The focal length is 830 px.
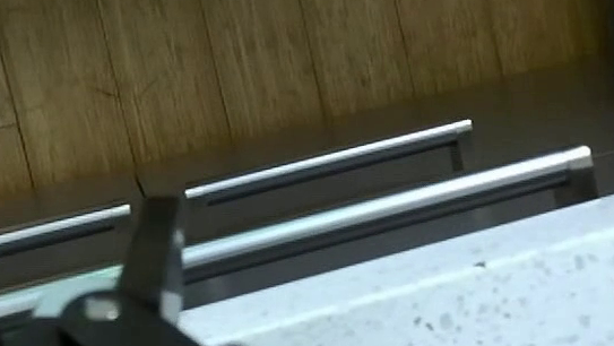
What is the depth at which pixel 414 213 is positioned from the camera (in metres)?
0.315

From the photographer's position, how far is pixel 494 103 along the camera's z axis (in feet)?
2.944

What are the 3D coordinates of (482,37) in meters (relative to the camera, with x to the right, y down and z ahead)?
(0.249, -0.194, 1.202)

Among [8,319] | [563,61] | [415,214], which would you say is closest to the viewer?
[8,319]

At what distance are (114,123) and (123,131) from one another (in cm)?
1.6

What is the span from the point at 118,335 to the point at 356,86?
1073mm

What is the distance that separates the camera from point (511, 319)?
25.2 cm

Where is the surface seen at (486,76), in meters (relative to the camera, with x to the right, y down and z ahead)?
(0.256, -0.140, 1.209)

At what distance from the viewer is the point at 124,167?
1.102 meters

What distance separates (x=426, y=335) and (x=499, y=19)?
1.024 meters

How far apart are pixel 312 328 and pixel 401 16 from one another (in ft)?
3.220

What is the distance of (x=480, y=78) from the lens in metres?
1.207

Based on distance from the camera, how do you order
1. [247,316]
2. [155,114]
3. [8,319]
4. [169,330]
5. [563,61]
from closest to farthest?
[169,330] < [247,316] < [8,319] < [155,114] < [563,61]

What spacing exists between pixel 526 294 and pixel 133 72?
91.0 cm

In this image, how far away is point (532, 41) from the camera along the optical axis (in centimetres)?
121.8

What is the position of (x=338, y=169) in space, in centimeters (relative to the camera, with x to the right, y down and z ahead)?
(1.7, -0.2, 46.2)

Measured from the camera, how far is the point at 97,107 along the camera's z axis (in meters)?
1.088

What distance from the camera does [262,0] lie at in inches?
44.36

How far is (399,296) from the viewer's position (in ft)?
0.796

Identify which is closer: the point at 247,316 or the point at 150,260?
the point at 150,260

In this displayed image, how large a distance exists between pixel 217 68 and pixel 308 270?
850 mm

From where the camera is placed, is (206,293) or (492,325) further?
(206,293)

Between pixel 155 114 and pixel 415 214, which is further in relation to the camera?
pixel 155 114
